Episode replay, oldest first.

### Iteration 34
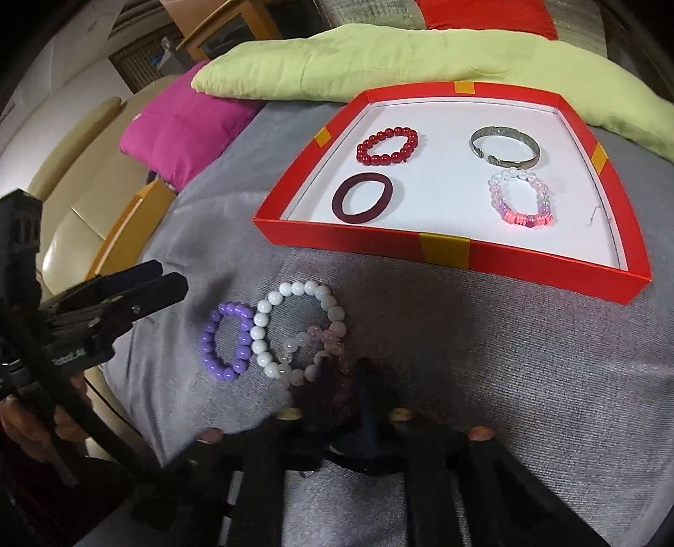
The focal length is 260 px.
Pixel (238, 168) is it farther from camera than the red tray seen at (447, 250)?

yes

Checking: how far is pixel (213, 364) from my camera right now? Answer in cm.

16.2 centimeters

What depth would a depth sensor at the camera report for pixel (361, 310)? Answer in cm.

14.6 centimeters


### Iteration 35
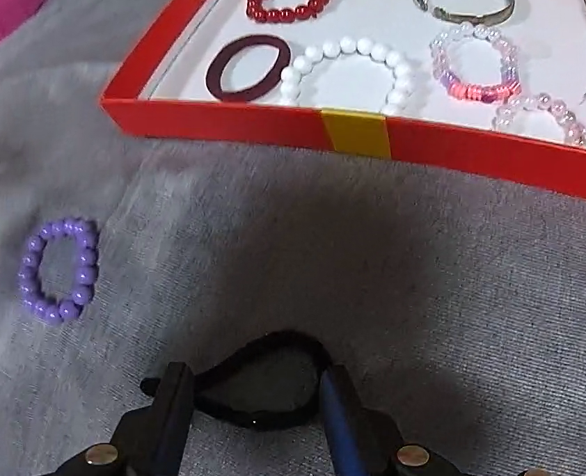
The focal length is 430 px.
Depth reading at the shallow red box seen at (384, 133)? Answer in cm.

15.9 centimeters

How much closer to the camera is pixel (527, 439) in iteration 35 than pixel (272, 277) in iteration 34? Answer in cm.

7.4 centimeters

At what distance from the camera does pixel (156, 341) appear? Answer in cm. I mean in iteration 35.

16.3 centimeters

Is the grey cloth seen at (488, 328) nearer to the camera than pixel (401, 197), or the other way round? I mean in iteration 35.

the grey cloth seen at (488, 328)

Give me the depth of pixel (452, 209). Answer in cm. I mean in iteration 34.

15.1 centimeters

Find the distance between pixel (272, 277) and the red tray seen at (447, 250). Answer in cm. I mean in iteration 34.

12.4 centimeters

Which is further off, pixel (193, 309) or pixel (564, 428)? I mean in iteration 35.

pixel (193, 309)

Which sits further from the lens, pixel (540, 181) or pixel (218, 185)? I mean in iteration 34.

pixel (218, 185)

